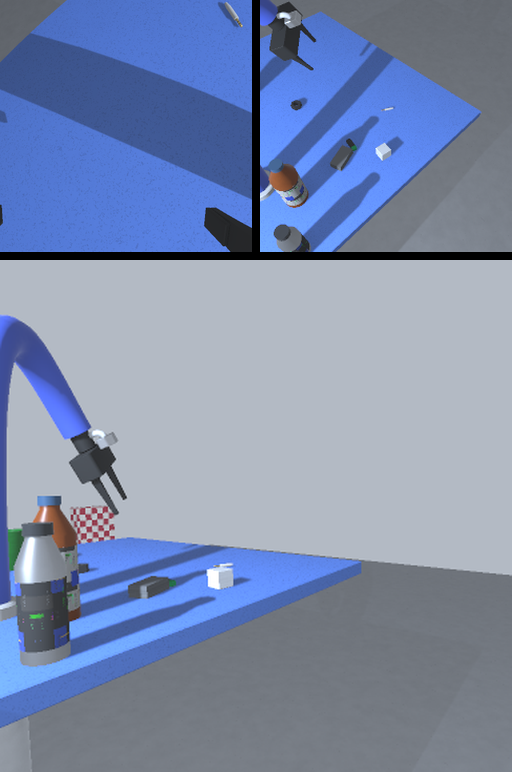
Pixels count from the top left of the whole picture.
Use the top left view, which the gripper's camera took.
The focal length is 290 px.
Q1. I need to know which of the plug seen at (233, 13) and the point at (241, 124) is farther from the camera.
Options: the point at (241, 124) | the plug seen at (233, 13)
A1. the plug seen at (233, 13)

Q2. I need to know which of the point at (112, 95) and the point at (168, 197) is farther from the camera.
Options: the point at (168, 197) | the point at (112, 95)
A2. the point at (112, 95)

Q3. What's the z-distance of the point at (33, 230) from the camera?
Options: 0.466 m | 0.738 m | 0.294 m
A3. 0.294 m

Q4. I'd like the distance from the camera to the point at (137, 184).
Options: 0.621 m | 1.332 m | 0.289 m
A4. 0.289 m

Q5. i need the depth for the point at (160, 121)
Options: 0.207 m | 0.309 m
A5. 0.309 m

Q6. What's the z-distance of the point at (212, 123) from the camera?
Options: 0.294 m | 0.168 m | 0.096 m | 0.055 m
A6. 0.294 m

